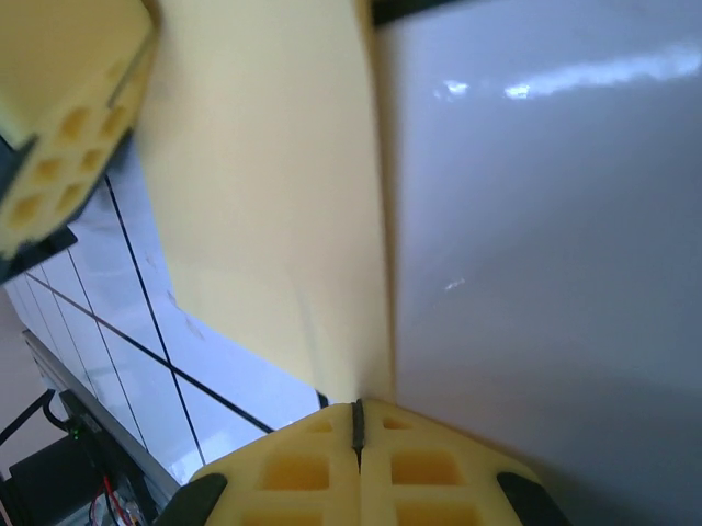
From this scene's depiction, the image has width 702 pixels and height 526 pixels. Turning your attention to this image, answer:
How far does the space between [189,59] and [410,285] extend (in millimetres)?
69

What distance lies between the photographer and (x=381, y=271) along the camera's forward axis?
7.6cm

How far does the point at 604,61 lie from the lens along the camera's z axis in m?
0.04

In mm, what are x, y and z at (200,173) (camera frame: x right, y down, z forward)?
(-37, -23, 107)

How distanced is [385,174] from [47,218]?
9.0 cm

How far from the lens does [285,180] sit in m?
0.09

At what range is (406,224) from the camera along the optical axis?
6.9 centimetres

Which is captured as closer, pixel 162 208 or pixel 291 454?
pixel 291 454

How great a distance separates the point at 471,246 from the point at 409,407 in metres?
0.04

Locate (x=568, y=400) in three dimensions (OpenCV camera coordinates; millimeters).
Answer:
(30, 19, 60)

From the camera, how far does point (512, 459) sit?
0.231ft

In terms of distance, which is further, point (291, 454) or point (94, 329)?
point (94, 329)

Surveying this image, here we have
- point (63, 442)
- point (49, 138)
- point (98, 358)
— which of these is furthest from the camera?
point (63, 442)

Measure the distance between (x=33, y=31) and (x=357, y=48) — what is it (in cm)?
5.9

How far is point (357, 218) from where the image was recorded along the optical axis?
76 millimetres

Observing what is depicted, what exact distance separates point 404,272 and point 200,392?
0.12 m

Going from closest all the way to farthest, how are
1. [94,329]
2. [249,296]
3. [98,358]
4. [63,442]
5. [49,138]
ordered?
[49,138] < [249,296] < [94,329] < [98,358] < [63,442]

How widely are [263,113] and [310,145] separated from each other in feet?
0.04

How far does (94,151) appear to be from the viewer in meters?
0.11

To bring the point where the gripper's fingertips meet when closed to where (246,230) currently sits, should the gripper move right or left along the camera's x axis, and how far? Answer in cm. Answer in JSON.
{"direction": "left", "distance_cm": 2.7}

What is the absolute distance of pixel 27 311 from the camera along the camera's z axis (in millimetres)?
470

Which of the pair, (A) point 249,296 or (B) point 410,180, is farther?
(A) point 249,296

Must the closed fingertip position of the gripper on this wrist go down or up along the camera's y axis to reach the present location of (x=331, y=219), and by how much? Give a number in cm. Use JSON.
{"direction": "up", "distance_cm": 4.3}

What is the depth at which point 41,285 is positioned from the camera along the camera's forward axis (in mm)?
341

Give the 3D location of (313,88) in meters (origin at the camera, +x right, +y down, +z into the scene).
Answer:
(-0.006, -0.030, 0.072)

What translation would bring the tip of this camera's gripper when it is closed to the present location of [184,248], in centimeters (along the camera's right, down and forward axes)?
(-5.1, -4.0, 3.5)

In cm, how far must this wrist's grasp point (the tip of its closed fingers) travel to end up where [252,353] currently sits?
4.3
